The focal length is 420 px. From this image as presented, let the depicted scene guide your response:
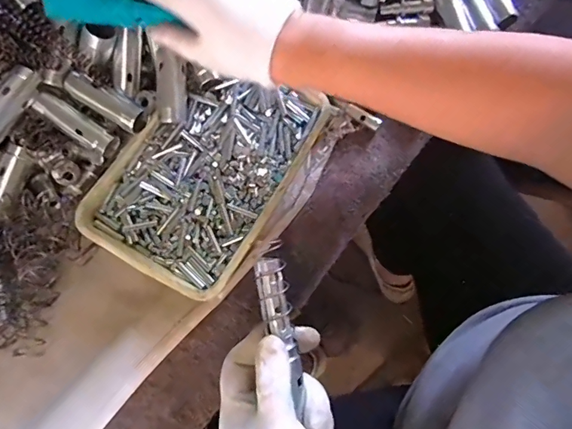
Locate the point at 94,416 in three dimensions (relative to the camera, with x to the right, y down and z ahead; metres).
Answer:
(-0.148, 0.155, 0.322)

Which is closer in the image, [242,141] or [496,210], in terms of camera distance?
[242,141]

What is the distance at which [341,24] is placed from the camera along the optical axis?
0.990ft

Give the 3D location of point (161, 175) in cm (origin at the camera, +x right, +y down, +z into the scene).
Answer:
(-10.4, -3.2, 35.1)

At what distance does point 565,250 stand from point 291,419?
46.3 centimetres

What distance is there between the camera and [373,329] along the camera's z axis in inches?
36.83

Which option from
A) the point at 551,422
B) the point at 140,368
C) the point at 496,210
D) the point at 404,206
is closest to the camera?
the point at 551,422

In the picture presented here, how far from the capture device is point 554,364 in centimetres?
24.7

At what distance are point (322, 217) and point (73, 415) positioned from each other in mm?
256

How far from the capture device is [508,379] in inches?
10.69

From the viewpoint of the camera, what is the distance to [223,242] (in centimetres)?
34.3

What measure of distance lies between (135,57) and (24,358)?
263 mm

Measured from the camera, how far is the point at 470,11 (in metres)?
0.405

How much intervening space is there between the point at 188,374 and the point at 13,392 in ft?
0.460

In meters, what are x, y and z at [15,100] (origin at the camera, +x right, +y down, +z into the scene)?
(-0.206, -0.087, 0.318)

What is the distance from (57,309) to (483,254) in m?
0.563

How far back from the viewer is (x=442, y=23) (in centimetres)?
40.6

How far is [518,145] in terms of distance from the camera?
0.304m

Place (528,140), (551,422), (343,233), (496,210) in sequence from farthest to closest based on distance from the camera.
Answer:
1. (496,210)
2. (343,233)
3. (528,140)
4. (551,422)

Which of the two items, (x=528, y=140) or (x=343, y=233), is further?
(x=343, y=233)

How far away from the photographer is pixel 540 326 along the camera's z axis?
0.277 m

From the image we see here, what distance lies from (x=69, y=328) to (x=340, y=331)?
67.2 centimetres

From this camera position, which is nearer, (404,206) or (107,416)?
(107,416)
